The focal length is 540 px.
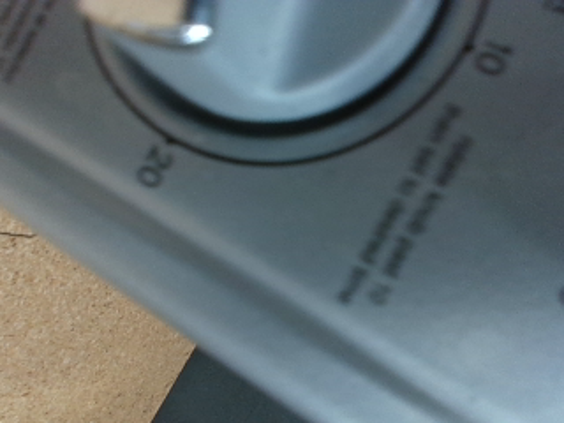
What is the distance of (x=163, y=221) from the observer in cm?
5.5

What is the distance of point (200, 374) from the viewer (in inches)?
16.96

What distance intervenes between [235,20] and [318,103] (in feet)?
0.04

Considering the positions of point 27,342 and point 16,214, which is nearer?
point 16,214

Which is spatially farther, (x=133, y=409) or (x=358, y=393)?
(x=133, y=409)

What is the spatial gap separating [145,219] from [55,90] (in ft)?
0.06

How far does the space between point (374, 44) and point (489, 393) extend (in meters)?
0.03

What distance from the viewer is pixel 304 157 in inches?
2.09

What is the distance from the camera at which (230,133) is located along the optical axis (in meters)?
0.06

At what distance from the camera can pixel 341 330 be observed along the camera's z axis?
51mm

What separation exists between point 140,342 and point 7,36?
1.014 ft

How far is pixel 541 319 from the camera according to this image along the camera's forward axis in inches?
1.89

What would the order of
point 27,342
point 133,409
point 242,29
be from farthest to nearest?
point 133,409 → point 27,342 → point 242,29

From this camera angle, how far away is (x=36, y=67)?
60 mm

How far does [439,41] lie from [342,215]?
0.02 m

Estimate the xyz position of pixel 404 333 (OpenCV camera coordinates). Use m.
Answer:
(0.011, 0.012, 0.050)

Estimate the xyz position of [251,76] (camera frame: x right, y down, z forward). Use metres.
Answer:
(-0.004, -0.012, 0.048)

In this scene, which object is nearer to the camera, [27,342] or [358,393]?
[358,393]

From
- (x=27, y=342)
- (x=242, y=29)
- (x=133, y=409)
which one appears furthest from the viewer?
(x=133, y=409)

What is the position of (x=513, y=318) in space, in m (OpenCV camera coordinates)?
(0.020, 0.010, 0.048)

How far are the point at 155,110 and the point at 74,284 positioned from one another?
222 mm

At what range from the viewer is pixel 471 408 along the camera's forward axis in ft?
0.16

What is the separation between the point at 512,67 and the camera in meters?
0.05
